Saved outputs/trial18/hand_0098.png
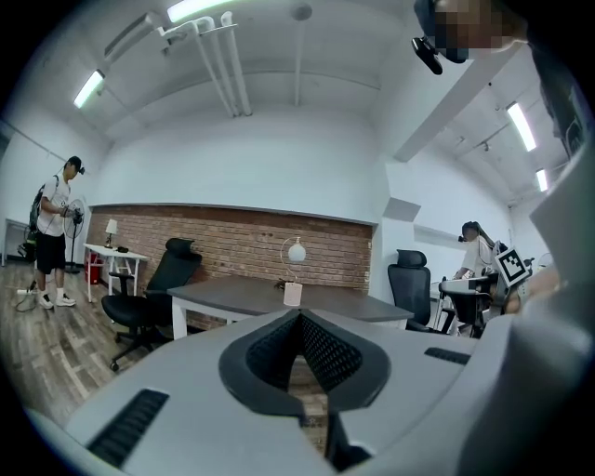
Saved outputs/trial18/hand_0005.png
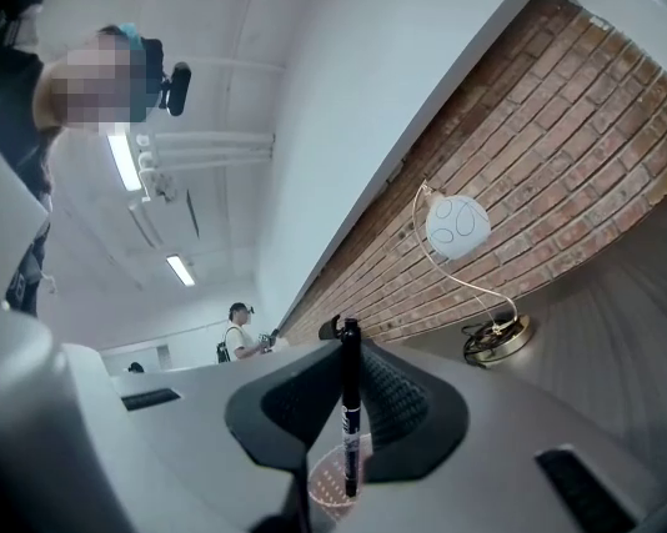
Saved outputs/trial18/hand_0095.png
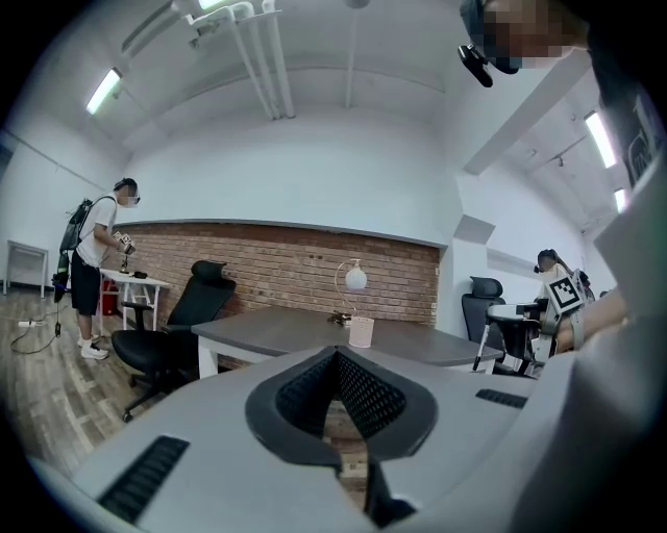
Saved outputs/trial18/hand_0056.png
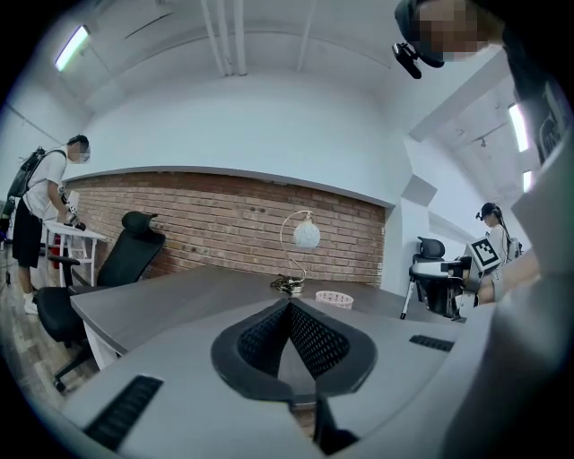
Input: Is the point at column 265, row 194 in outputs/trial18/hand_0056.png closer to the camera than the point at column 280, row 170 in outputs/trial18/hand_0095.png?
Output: yep
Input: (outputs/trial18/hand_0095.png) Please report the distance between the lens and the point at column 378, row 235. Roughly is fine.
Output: 1.2 m
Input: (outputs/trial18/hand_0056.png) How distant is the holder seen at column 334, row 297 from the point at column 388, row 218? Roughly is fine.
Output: 1.1 m
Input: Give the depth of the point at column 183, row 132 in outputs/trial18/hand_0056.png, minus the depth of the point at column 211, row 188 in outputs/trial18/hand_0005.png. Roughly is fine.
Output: -1.4 m
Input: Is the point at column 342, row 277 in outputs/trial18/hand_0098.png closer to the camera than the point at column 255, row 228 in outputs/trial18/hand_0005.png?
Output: yep
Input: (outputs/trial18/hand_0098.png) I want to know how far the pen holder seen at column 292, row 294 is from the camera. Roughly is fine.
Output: 0.7 m
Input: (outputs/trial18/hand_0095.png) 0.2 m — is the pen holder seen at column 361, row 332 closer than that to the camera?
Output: nope
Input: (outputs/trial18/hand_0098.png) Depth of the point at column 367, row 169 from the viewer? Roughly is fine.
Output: 1.4 m
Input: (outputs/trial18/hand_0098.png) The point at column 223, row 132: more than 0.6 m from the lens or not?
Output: yep
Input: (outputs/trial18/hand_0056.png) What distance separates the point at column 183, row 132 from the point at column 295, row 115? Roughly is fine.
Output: 1.0 m
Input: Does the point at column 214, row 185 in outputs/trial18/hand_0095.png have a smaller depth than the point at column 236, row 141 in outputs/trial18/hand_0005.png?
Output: yep
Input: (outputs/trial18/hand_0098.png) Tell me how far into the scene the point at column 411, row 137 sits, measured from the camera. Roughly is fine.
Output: 0.9 m
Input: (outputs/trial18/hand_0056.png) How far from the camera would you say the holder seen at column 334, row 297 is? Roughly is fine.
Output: 0.3 m
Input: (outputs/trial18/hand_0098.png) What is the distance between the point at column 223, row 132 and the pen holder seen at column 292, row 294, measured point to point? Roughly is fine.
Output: 2.1 m
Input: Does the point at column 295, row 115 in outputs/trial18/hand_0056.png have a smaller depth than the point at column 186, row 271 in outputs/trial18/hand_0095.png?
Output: yep
